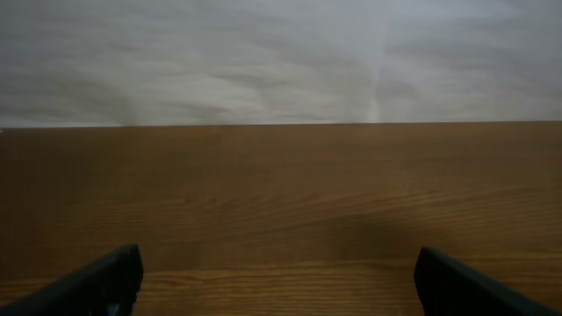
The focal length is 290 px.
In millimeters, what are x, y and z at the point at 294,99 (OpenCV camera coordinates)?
(44, -131, 633)

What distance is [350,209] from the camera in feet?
1.29

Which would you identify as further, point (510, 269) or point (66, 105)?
point (66, 105)

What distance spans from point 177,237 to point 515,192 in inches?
19.40

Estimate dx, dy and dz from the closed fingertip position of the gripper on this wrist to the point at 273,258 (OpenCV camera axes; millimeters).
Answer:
(-2, 76, 222)

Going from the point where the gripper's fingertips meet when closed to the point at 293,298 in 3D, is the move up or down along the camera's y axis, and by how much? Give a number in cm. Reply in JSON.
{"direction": "down", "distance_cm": 10.0}

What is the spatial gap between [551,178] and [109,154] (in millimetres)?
763

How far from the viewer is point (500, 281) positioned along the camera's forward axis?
29.1 centimetres

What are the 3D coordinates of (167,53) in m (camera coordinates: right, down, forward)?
(-0.216, -0.210, 0.568)

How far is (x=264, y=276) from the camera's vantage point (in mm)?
298

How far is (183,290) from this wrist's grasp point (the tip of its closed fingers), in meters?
0.23

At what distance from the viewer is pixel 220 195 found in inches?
16.52

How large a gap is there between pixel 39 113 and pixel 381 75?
74.7cm

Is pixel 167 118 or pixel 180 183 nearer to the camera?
pixel 180 183

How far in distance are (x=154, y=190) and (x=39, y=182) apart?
19.1cm

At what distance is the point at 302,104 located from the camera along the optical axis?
0.64 metres

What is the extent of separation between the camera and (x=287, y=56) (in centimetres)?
58.6

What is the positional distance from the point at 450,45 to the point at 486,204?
14.27 inches

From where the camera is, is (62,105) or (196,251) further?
(62,105)

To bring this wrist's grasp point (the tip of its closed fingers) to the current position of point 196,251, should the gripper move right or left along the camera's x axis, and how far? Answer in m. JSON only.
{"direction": "left", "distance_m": 0.090}

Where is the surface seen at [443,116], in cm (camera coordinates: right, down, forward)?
(40.3, -10.1, 67.4)

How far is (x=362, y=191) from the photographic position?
0.43 m

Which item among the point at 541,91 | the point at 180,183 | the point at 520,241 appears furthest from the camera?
the point at 541,91

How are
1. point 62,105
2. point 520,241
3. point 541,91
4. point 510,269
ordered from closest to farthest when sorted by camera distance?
point 510,269 → point 520,241 → point 62,105 → point 541,91

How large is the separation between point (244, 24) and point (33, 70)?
1.423ft

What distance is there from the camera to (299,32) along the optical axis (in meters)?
0.56

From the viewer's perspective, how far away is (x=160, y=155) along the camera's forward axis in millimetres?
521
